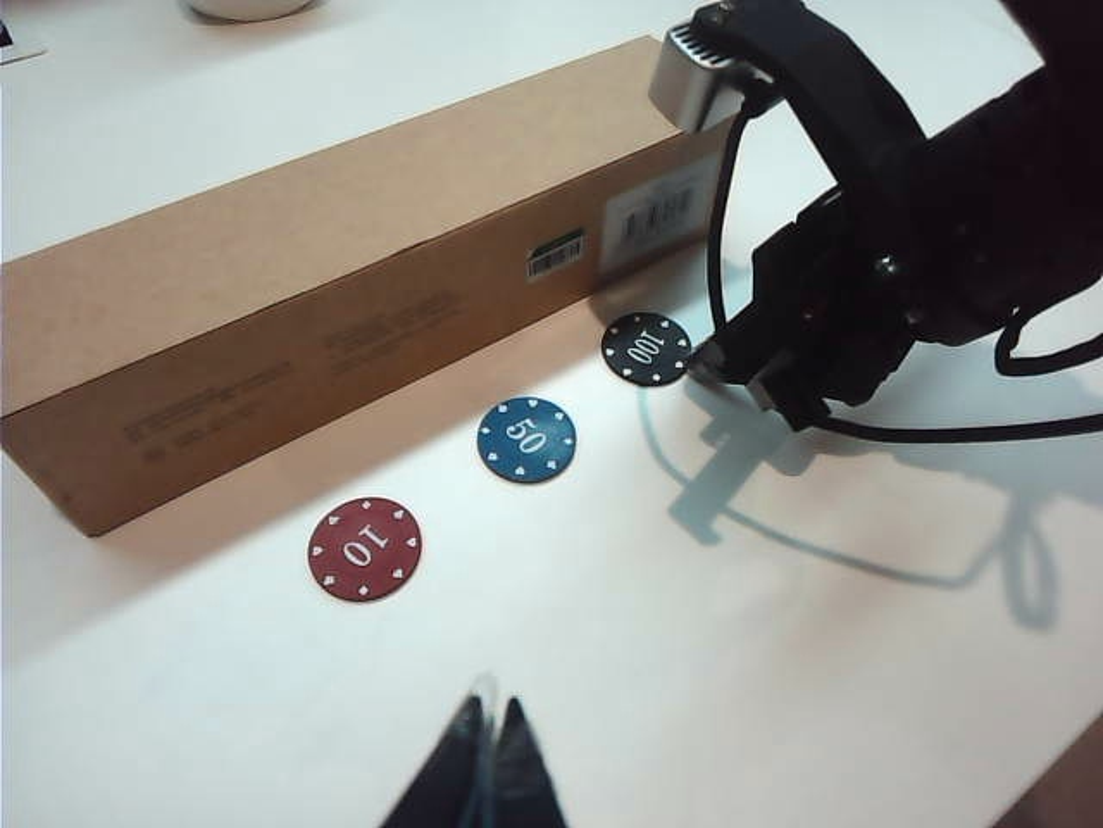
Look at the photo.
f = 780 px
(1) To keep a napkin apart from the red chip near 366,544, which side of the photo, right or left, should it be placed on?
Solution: right
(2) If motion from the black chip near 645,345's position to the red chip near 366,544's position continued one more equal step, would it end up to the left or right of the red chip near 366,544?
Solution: left
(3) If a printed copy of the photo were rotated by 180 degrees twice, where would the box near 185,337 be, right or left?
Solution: left
